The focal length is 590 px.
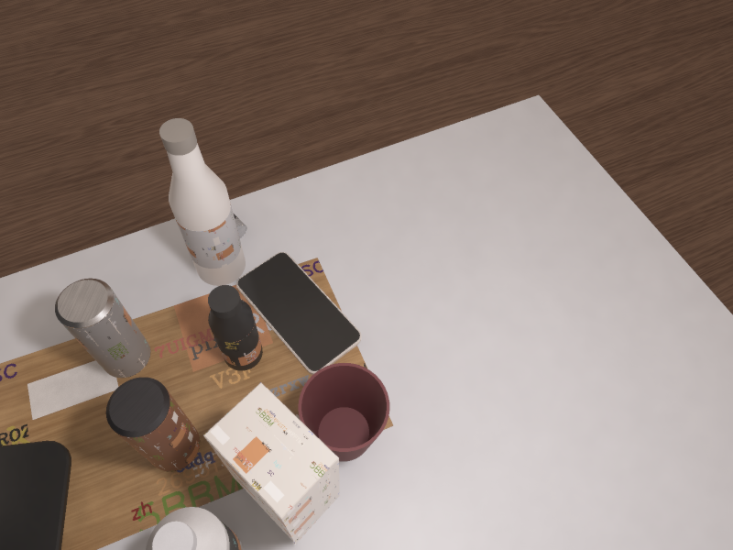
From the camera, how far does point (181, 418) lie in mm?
543

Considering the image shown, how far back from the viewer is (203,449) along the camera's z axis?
24.16 inches

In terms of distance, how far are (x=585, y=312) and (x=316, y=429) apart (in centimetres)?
35.3

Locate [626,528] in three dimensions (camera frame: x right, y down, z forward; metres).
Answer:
(0.260, 0.254, 0.590)

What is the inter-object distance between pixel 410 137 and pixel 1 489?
1475 mm

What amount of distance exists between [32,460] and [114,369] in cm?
11.4

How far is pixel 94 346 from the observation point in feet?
1.882

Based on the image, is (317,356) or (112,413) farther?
(317,356)

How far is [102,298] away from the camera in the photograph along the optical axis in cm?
55.0

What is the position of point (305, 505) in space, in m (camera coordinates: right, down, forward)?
(-0.050, 0.188, 0.479)

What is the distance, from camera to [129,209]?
163.4cm

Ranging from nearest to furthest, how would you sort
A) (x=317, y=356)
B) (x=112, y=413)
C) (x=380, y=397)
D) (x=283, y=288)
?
(x=112, y=413)
(x=380, y=397)
(x=317, y=356)
(x=283, y=288)

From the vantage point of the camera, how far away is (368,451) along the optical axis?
0.620 m

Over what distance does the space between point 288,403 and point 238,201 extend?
0.949 feet

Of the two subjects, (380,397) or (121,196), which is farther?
(121,196)

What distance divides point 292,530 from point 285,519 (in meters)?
0.067

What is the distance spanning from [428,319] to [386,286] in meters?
0.067

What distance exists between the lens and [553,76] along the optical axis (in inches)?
77.94

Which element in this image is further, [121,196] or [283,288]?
[121,196]

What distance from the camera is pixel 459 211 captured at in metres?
0.787

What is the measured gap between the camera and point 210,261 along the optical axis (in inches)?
26.28

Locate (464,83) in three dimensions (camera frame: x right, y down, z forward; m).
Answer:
(0.326, -0.632, 1.945)

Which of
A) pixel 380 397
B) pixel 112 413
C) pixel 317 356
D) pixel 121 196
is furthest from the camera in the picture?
pixel 121 196
